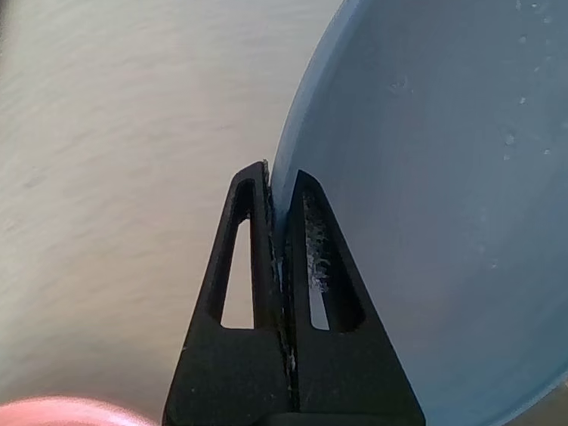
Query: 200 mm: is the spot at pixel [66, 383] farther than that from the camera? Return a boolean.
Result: true
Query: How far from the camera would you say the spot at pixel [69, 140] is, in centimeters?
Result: 27.8 cm
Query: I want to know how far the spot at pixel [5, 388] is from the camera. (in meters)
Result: 0.268 m
